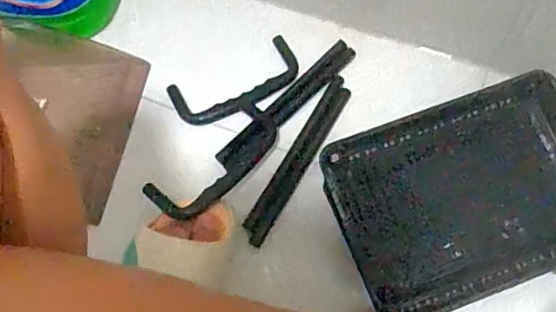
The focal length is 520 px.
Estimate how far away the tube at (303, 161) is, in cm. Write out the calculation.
Endpoints: (343, 86), (248, 240)
Physical size: about 25.6 cm
Size in pixels = sqrt((343 - 248)^2 + (240 - 86)^2) = 181 px
Distance = focal length * physical size / size in pixels = 520 * 25.6 / 181 = 73.5 cm
